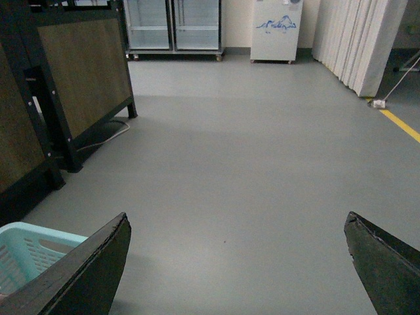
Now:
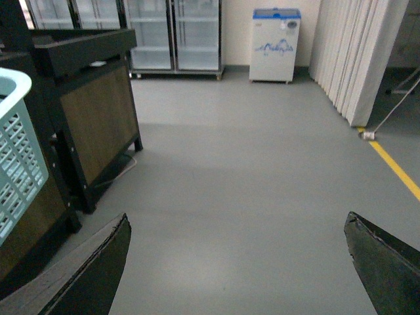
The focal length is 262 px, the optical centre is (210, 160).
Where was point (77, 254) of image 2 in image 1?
on the gripper
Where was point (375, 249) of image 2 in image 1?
on the gripper
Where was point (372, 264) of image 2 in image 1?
on the gripper
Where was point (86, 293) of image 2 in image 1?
on the gripper
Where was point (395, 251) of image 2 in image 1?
on the gripper
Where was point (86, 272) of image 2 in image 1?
on the gripper
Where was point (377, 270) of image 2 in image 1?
on the gripper
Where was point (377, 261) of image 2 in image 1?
on the gripper
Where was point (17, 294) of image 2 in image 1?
on the gripper
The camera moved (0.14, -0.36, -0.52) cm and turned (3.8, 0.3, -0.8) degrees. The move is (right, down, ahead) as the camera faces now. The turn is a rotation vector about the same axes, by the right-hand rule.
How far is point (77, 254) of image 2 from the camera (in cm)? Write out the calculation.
Same point in image 1: it moves with the camera, so can't triangulate
Depth ~ 7.5 cm
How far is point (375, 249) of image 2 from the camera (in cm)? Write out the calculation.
Same point in image 1: it moves with the camera, so can't triangulate
Depth ~ 8.1 cm
